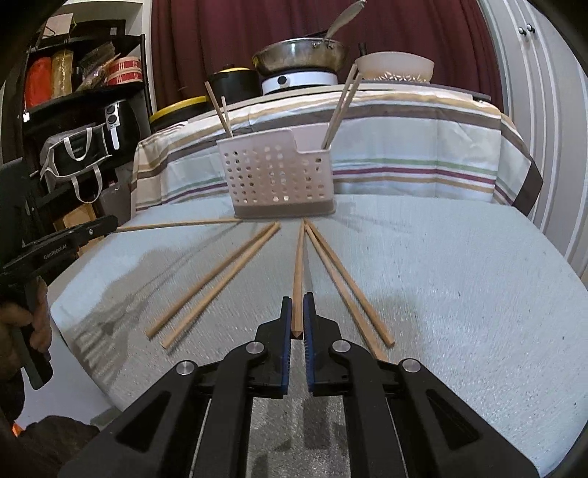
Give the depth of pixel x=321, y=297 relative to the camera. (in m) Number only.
0.206
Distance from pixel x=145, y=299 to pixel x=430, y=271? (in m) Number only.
0.333
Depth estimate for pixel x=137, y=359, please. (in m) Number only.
0.155
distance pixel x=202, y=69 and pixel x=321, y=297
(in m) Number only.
1.355
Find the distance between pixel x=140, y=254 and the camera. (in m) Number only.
0.336
